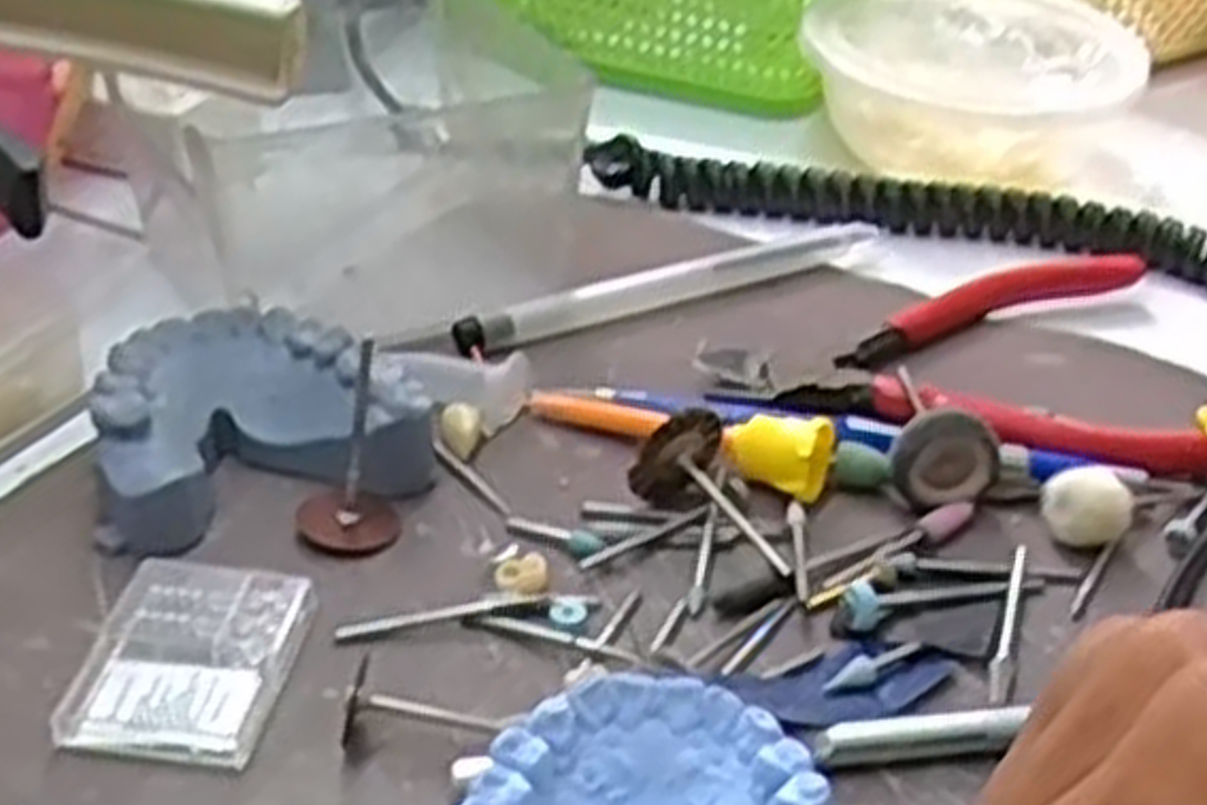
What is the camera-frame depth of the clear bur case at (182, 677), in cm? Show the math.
Edges: (54, 744), (312, 583)
True size across the line of sight ≈ 5.6 cm
Apparent size = √((312 - 54)² + (744 - 583)²) = 304 px
Focal length ≈ 1620 px
Depth = focal length · true size / apparent size = 1620 · 5.6 / 304 = 29.8 cm
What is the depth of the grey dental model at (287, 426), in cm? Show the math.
Edges: (99, 482), (430, 400)
True size across the line of sight ≈ 7.2 cm
Apparent size = √((430 - 99)² + (482 - 400)²) = 341 px
Depth = focal length · true size / apparent size = 1620 · 7.2 / 341 = 34.2 cm
